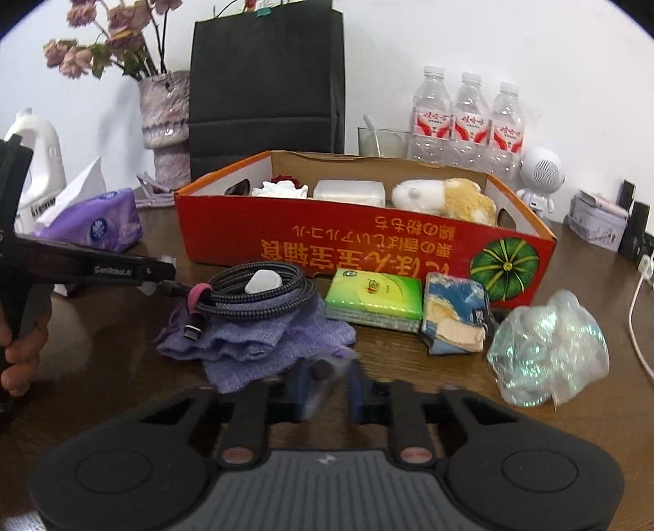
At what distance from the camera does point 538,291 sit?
0.818 feet

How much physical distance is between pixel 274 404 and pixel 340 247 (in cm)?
15.9

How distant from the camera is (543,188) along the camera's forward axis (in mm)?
375

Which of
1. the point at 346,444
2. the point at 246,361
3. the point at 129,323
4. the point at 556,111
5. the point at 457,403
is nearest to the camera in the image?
the point at 457,403

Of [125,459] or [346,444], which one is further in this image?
[346,444]

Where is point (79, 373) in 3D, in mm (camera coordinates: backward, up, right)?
(-156, -56, -178)

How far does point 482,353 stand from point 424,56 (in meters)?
0.47

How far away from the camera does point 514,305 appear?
0.719ft

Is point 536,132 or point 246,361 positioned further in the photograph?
point 536,132

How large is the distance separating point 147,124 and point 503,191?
22.94 inches

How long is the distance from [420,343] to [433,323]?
0.02m

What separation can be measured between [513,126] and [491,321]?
1.188ft

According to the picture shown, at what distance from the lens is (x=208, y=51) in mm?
338

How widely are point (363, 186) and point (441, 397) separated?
0.31 metres

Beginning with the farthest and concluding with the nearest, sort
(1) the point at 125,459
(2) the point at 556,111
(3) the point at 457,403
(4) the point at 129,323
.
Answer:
(2) the point at 556,111 > (4) the point at 129,323 > (3) the point at 457,403 > (1) the point at 125,459

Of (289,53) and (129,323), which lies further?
(289,53)

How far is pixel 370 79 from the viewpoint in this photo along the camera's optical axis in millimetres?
410

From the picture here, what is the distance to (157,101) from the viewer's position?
0.39 m

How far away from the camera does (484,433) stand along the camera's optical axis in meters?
0.06

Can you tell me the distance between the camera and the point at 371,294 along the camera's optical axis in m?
0.20

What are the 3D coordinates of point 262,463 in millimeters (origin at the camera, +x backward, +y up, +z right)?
(-54, -34, -14)

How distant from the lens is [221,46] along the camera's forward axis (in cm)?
33.4

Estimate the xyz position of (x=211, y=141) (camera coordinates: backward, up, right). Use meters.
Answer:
(-0.425, 0.251, -0.193)
